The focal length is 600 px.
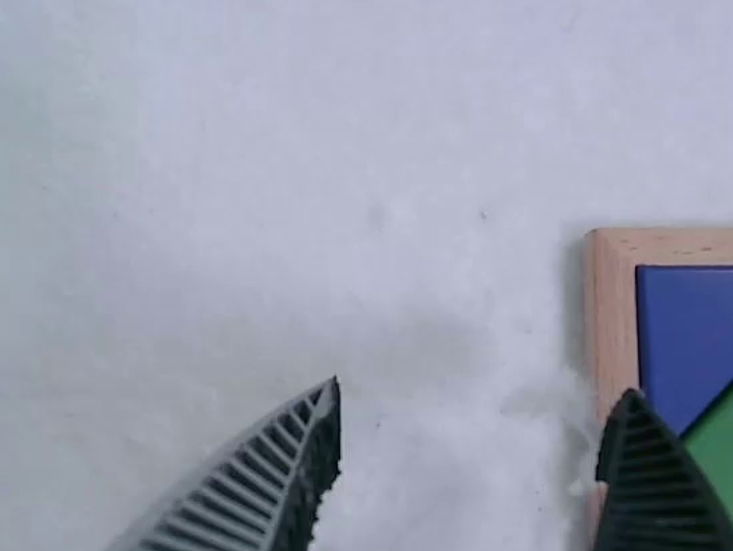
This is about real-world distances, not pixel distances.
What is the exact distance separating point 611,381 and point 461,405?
1.49 inches

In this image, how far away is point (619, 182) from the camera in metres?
0.162

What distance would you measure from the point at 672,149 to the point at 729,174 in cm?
1.6

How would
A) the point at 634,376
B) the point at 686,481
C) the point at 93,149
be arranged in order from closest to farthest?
the point at 686,481
the point at 634,376
the point at 93,149

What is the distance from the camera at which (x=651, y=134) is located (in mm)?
163

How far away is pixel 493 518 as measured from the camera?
0.152 meters

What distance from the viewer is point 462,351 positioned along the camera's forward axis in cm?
15.9

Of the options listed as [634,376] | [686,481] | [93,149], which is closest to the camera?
[686,481]

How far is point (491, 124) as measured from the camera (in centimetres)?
16.8

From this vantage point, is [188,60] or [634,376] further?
[188,60]

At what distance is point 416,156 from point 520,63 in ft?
0.127

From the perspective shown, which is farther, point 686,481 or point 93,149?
point 93,149

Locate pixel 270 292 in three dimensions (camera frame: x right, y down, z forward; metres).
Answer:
(-0.026, 0.005, 0.166)

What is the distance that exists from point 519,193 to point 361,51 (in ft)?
0.197

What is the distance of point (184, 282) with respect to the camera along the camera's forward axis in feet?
0.551

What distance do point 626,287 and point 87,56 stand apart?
0.164 m

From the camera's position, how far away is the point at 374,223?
0.545 feet

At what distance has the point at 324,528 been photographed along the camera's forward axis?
155 mm

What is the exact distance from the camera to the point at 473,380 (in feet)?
0.517

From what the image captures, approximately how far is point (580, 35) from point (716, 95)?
0.039 m

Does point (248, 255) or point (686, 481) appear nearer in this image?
point (686, 481)

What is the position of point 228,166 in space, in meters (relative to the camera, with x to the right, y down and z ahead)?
(-0.039, -0.030, 0.172)

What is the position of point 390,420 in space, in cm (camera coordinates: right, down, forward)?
(0.6, 3.8, 15.8)
